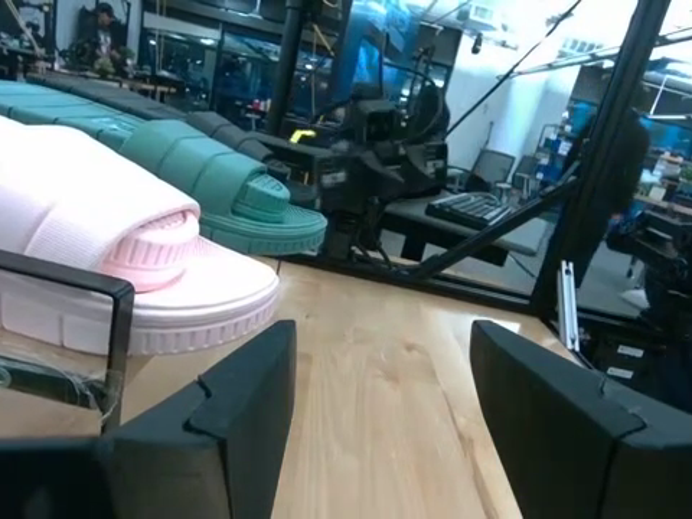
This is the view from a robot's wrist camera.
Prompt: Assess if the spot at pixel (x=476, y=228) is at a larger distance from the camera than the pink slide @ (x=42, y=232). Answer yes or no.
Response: Yes

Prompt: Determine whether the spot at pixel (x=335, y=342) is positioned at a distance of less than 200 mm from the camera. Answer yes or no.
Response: No

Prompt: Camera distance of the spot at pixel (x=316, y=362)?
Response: 482 mm

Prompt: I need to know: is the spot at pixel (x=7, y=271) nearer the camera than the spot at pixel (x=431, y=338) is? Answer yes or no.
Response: Yes

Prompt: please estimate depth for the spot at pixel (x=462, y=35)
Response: 4176 mm

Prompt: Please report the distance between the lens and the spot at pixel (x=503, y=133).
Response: 4325 mm

